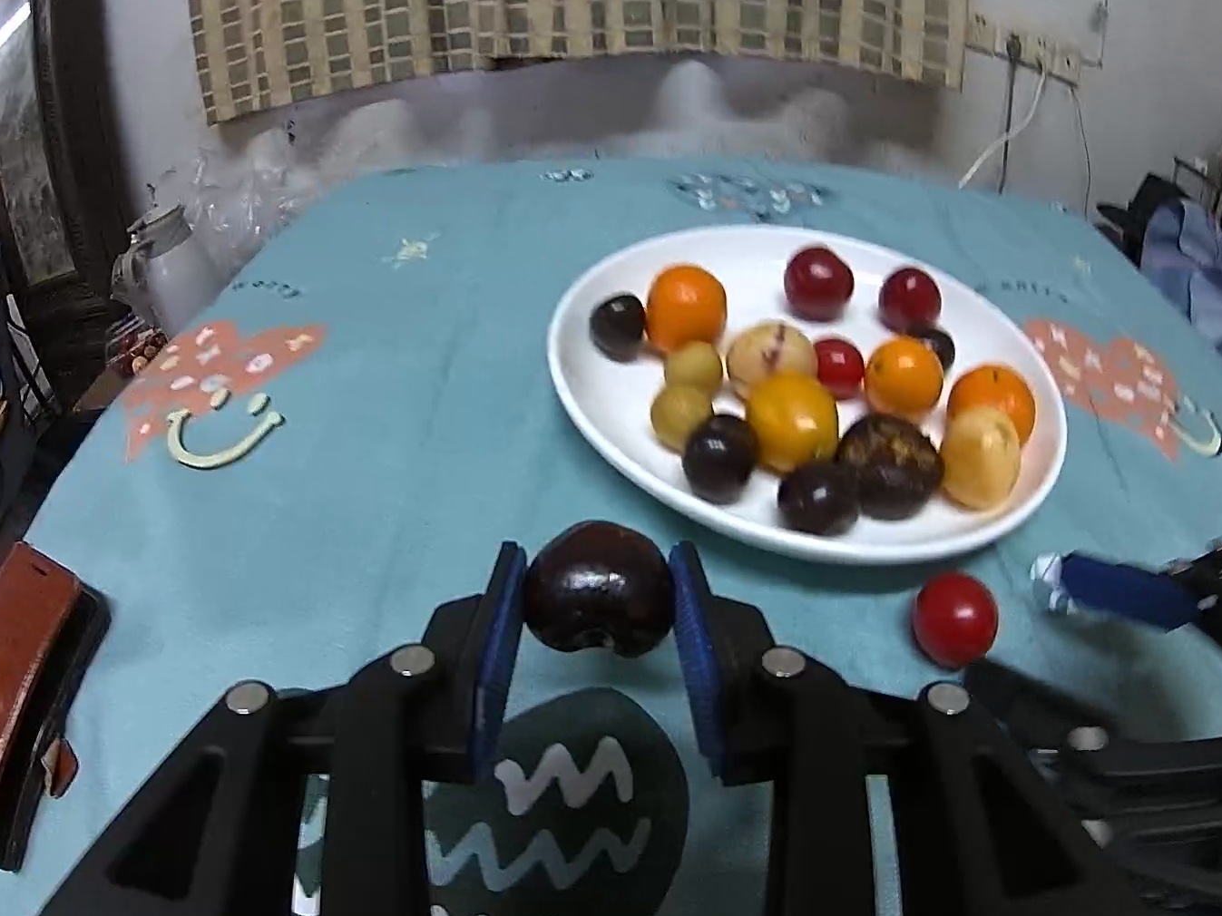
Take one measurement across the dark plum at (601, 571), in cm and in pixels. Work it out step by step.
Actual span ≈ 2.7 cm
Edge pixels: (595, 648), (606, 521)
Apparent span = √((606 − 595)² + (648 − 521)²) = 127 px
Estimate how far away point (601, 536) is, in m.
0.116
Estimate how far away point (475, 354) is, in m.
0.293
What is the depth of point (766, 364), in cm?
22.3
